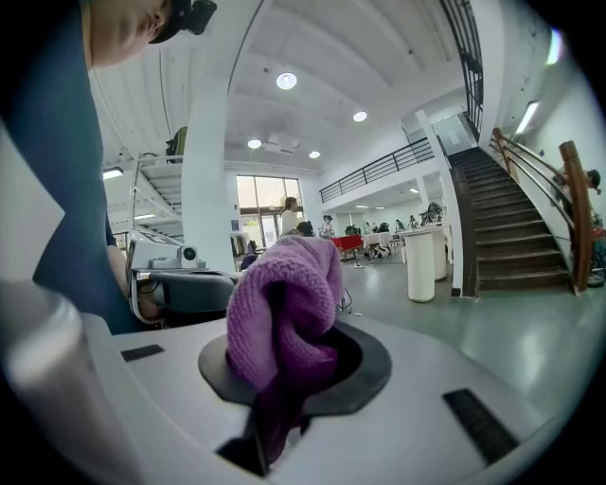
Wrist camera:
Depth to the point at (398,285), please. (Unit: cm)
about 180.7cm

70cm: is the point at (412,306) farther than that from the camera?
yes

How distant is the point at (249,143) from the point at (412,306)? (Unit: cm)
about 679.0cm

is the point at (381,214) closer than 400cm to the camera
no

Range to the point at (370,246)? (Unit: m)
about 4.499m

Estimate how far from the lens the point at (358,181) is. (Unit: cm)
about 626.1cm

